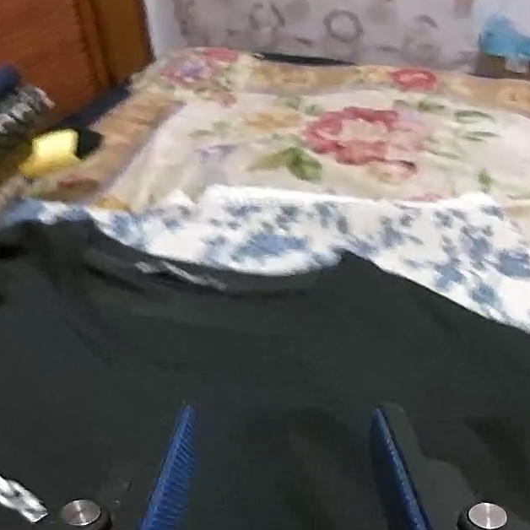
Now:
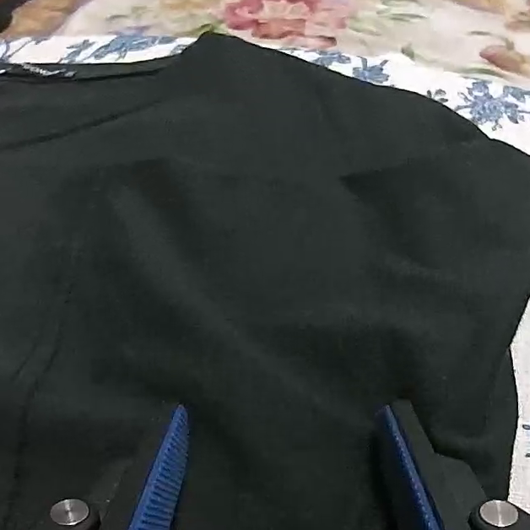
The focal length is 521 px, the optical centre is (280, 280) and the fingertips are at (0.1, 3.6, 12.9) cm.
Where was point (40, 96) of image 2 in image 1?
[194, 309]
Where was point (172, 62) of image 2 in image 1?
[314, 281]
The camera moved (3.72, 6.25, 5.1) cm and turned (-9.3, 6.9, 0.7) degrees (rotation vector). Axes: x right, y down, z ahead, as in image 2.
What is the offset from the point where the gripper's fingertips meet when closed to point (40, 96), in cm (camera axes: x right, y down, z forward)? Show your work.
Same point in image 1: (194, 309)
Lens distortion: too large to triangulate
Depth ~ 22.9 cm
Right of the camera ~ -12.0 cm
Down from the camera ~ -9.2 cm
From the fingertips = (right, down, depth) - fingertips = (-12.0, -9.2, 22.9) - (0.1, 3.6, 12.9) = (-12.1, -12.8, 10.0) cm
Between the fingers? no
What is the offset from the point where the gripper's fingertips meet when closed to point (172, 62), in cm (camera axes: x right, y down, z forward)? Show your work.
Same point in image 1: (314, 281)
Lens distortion: too large to triangulate
Depth ~ 23.7 cm
Right of the camera ~ -5.3 cm
Down from the camera ~ -10.8 cm
From the fingertips = (right, down, depth) - fingertips = (-5.3, -10.8, 23.7) - (0.1, 3.6, 12.9) = (-5.4, -14.4, 10.8) cm
Between the fingers? no
